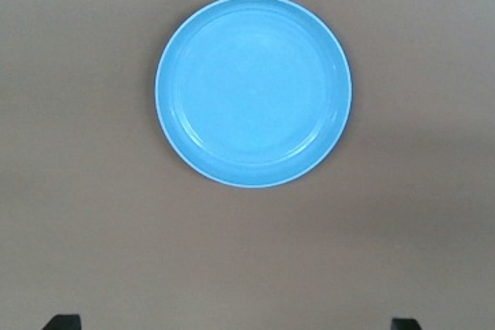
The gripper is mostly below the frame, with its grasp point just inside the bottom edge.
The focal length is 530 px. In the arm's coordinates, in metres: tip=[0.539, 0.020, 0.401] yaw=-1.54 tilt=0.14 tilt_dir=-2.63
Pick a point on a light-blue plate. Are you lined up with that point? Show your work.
Light-blue plate: at (252, 84)
Spot straight below the gripper: (236, 105)
Gap right in the image ≈ 0.017 m
Gap up in the image ≈ 0.022 m
Image right, in the arm's axes = (cos(yaw), sin(yaw)) = (cos(-1.54), sin(-1.54)) = (0.031, -1.000)
Image up, in the arm's axes = (-sin(yaw), cos(yaw)) = (1.000, 0.031)
Move = gap right × image right + gap up × image up = 0.017 × (0.031, -1.000) + 0.022 × (1.000, 0.031) = (0.023, -0.016) m
New position = tip + move = (0.539, 0.020) + (0.023, -0.016) = (0.562, 0.004) m
Distance to move = √(0.023² + (-0.016)²) = 0.028 m
Lined up (within 0.02 m)? 0.028 ≥ 0.02, so no
